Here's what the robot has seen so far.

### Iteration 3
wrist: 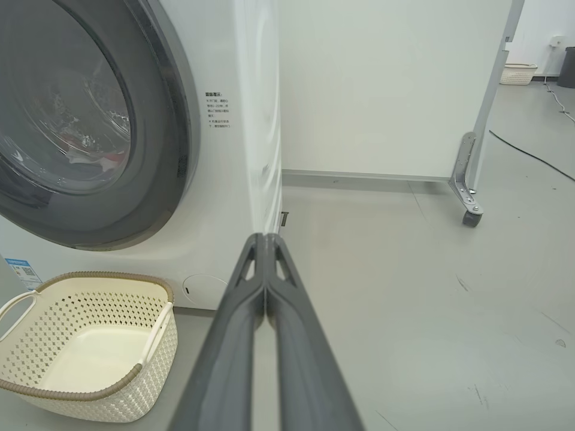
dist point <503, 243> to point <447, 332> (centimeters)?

40.5 cm

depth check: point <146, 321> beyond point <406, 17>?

no


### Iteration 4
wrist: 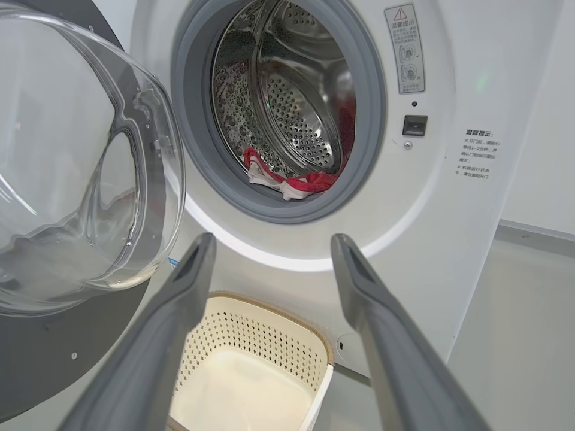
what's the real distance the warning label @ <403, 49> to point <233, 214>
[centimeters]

33.5 cm

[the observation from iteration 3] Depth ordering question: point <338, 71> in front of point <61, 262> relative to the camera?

no


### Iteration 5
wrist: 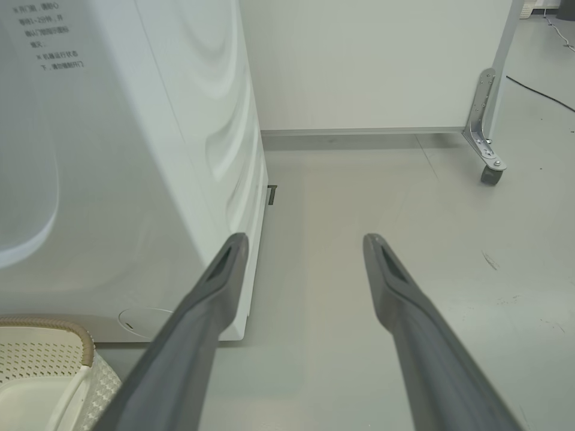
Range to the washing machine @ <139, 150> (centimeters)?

23.3 cm


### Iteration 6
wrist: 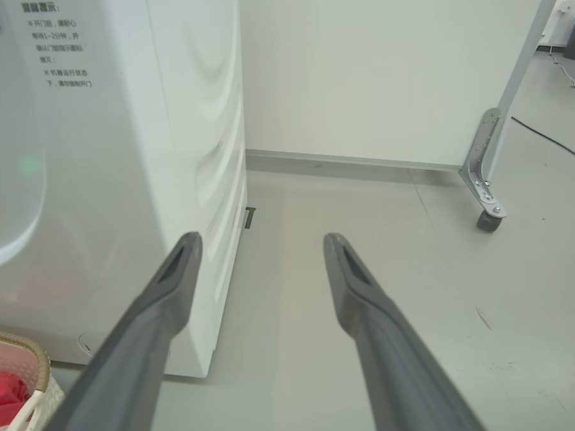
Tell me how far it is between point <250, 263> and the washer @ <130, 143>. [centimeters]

46.2 cm

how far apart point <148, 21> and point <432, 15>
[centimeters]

63.8 cm

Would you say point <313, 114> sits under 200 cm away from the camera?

yes

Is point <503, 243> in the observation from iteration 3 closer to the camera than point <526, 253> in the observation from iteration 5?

no

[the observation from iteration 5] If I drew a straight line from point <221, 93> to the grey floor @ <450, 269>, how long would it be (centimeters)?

50.7 cm

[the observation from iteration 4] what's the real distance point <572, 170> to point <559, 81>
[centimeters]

20.7 cm

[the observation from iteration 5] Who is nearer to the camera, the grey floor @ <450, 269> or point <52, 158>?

point <52, 158>

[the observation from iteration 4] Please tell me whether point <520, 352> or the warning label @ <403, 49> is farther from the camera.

point <520, 352>

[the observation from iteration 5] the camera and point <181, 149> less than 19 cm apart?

no

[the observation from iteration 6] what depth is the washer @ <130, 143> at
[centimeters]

20.4 cm

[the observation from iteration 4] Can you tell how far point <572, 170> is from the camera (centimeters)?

72.5 cm

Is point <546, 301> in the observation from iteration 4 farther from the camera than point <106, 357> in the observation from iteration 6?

yes

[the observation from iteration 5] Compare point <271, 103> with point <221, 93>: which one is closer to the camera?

point <221, 93>

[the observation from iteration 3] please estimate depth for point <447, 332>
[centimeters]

62.0 cm

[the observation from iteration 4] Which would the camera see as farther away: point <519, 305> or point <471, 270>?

point <519, 305>

